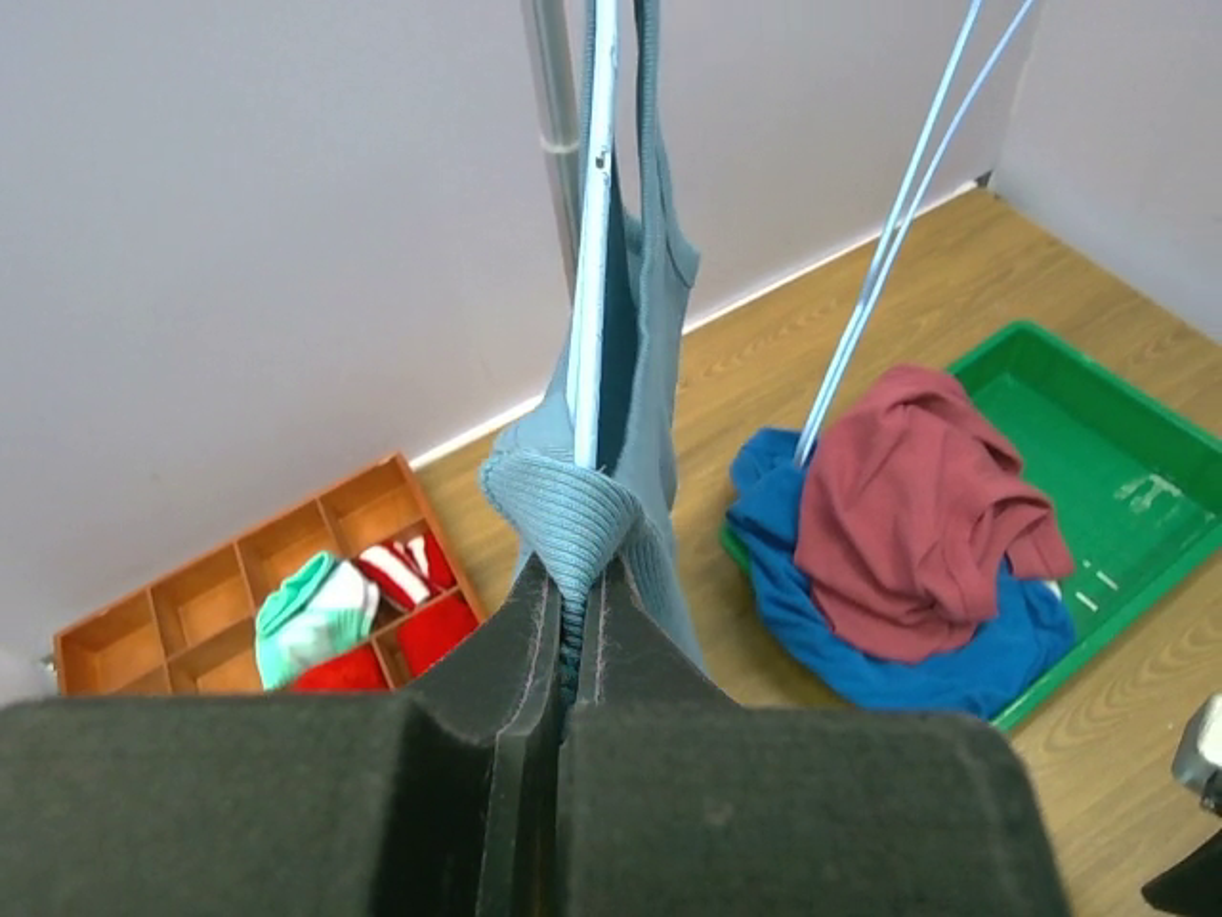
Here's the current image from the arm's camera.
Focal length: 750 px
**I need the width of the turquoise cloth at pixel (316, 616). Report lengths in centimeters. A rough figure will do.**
7

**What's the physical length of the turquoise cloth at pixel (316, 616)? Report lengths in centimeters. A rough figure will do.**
11

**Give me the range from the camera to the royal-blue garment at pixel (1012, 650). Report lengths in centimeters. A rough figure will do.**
54

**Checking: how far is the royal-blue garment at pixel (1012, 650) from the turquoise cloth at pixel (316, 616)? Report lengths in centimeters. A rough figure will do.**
54

